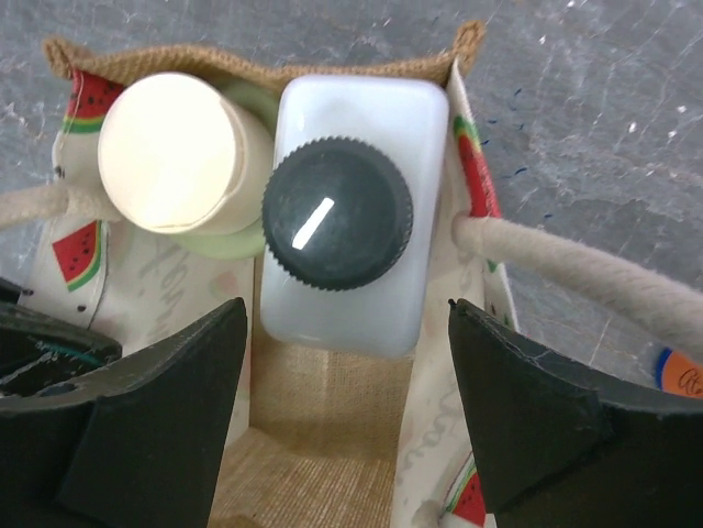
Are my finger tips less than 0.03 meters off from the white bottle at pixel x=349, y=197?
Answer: no
